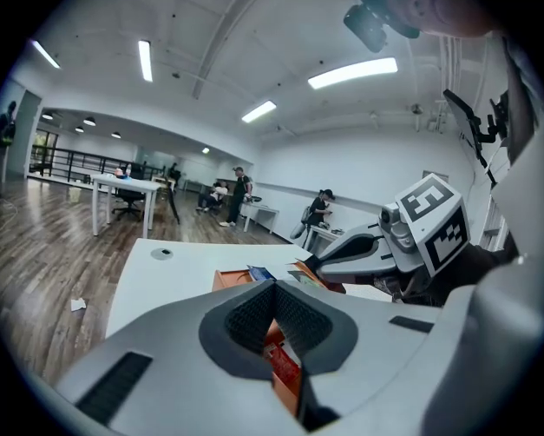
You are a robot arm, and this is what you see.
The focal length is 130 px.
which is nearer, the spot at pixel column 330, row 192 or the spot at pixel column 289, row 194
I'd say the spot at pixel column 330, row 192.
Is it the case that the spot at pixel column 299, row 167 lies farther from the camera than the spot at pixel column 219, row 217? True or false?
false
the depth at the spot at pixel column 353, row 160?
Somewhere near 234 centimeters.
